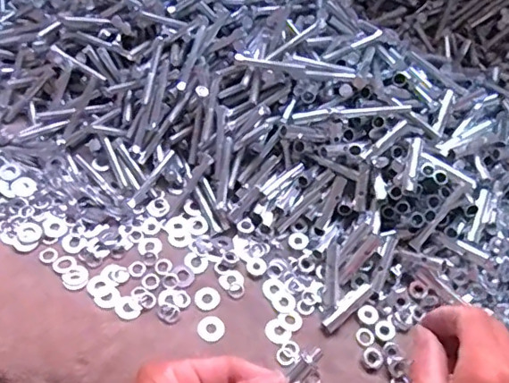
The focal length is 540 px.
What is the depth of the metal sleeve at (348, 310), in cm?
38.0
